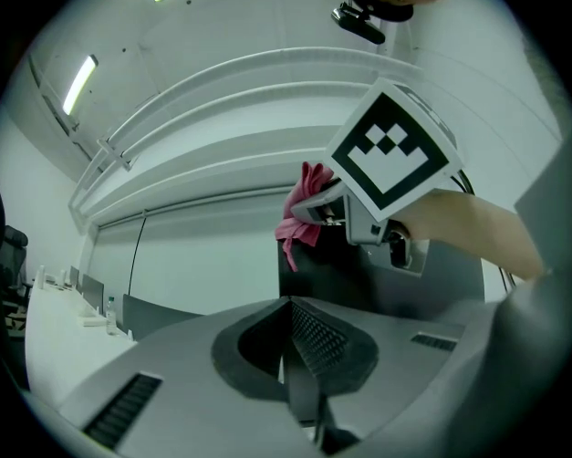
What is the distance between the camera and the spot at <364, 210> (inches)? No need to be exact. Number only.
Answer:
4
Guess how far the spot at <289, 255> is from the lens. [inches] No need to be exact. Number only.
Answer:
8
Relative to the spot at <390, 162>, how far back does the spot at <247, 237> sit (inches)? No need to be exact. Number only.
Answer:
31
